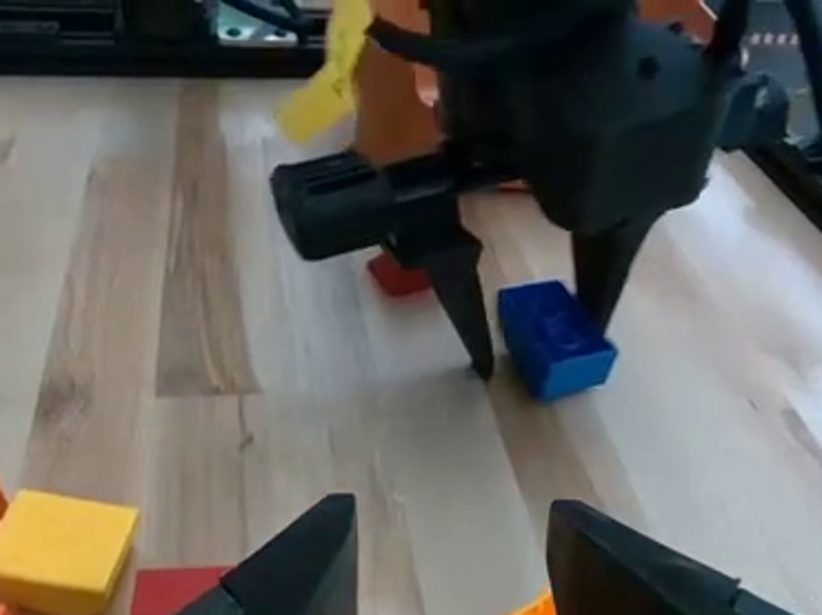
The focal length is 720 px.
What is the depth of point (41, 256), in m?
0.331
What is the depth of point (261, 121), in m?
0.438
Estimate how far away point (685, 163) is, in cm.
20.0
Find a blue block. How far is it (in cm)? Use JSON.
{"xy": [565, 356], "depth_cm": 28.3}
